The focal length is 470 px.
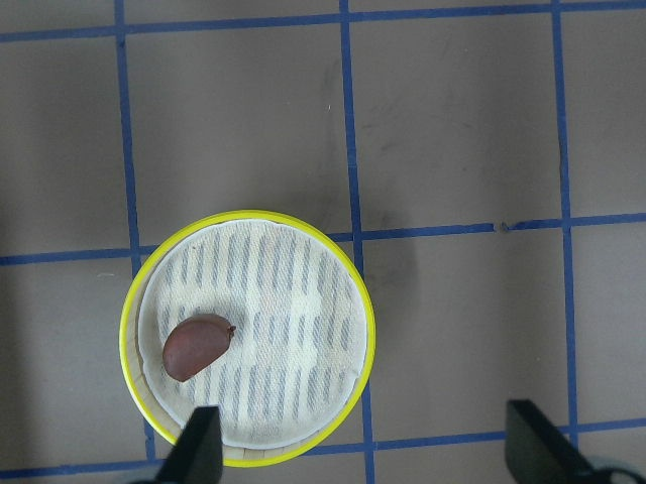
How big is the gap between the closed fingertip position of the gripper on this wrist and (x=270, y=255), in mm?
284

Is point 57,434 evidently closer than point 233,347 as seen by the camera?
No

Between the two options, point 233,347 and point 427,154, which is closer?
point 233,347

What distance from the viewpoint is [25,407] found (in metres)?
0.516

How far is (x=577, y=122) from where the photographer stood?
0.525 metres

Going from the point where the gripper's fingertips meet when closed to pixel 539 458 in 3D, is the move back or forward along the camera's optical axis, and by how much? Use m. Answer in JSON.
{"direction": "back", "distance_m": 0.038}

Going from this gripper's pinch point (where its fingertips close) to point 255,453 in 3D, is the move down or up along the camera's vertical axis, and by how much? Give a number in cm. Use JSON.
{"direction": "down", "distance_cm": 13.3}

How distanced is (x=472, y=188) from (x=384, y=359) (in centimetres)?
21.8

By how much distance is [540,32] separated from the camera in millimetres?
519

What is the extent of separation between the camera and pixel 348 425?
53.1 centimetres

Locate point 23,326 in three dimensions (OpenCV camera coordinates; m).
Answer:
(-0.337, 0.097, 0.512)

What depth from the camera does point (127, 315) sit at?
1.364 ft

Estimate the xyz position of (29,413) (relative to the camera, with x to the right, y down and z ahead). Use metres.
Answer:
(-0.334, 0.196, 0.517)

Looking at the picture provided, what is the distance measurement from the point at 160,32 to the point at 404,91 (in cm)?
27.2

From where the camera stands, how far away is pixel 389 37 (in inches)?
20.20

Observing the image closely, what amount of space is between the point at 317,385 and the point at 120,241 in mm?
267

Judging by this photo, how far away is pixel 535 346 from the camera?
0.534 metres

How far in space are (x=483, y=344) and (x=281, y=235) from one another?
0.273 metres

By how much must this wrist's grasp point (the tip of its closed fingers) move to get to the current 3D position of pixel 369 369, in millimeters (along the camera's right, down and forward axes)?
(25, 54, 246)

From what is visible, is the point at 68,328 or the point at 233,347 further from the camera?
the point at 68,328

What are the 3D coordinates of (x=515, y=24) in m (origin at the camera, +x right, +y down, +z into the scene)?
(0.207, -0.239, 0.518)

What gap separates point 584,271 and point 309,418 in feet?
1.152

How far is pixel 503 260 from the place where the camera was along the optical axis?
52.9 cm

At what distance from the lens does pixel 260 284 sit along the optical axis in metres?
0.436

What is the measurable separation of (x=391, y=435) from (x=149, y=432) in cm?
27.3
